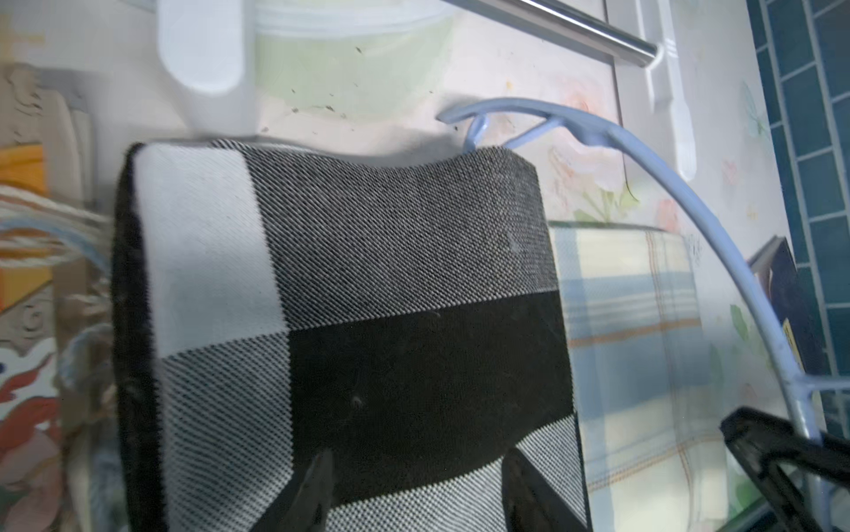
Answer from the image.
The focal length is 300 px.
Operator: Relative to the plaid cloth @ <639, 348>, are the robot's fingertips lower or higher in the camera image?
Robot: Lower.
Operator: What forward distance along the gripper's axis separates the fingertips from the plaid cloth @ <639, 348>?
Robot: 139 millimeters.
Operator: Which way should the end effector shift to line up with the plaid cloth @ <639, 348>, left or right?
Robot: Right.
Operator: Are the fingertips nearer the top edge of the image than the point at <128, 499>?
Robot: Yes.
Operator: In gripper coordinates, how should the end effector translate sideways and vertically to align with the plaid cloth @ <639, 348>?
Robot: 189 millimeters to the right; 69 millimeters down.
